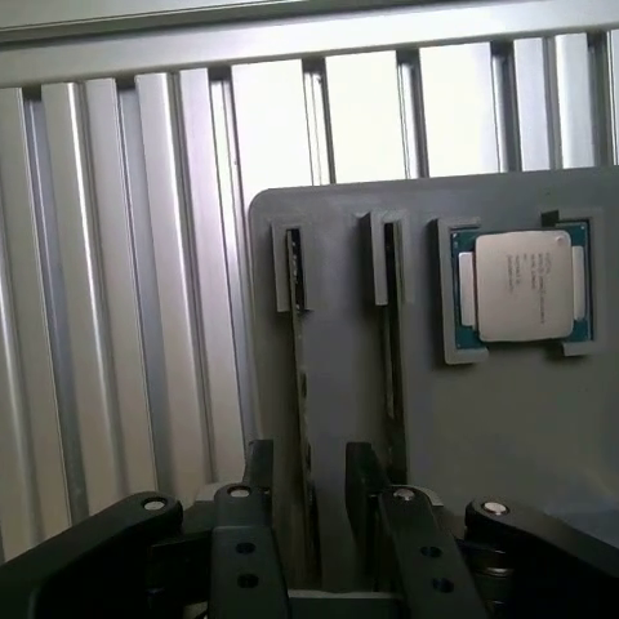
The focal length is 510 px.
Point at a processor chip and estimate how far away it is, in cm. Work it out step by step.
Location: (524, 286)
Endpoints: (521, 231), (528, 340)
Size in the image = √((528 − 521)² + (340 − 231)²) = 109 px
Actual size ≈ 4.2 cm
Depth = focal length × actual size ÷ size in the image = 510 × 4.2 ÷ 109 = 19.7 cm
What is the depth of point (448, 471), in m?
0.212
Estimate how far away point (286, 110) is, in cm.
21.4
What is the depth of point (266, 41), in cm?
21.2
